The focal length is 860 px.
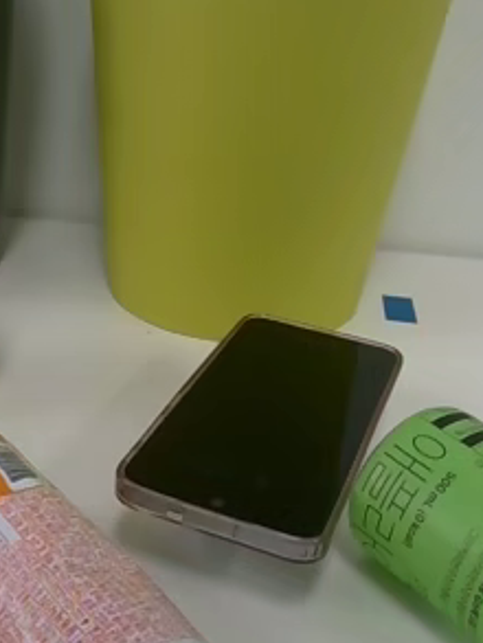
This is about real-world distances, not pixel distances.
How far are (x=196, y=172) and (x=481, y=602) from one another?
0.849ft

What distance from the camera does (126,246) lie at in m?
0.499

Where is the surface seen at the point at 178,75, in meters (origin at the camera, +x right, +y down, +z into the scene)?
(-0.031, -0.116, 0.427)

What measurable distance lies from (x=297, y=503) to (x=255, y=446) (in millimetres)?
36

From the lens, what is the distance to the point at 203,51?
41.6 cm

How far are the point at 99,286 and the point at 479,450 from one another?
0.305 meters

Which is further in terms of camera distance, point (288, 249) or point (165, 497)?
point (288, 249)

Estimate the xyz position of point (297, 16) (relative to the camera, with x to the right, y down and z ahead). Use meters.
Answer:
(0.023, -0.133, 0.406)

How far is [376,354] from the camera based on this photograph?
0.411 m

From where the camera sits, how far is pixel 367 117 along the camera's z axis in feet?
1.480

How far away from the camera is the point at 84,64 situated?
1.947 ft

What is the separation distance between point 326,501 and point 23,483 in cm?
10.6

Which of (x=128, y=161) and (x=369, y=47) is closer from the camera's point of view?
(x=369, y=47)

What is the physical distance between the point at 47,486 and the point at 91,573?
0.048 meters

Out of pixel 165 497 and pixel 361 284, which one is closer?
pixel 165 497

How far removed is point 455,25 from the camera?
58.6cm

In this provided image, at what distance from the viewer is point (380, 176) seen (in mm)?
488

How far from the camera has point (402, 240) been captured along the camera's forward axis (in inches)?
25.80

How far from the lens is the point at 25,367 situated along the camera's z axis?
1.455 feet

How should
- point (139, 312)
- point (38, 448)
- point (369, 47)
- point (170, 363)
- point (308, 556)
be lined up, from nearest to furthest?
point (308, 556) → point (38, 448) → point (369, 47) → point (170, 363) → point (139, 312)

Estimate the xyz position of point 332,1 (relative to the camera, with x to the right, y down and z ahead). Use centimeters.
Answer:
(3.8, -13.9, 40.5)

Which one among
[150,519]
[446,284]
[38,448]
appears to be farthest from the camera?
[446,284]

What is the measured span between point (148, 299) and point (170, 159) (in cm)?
8.7
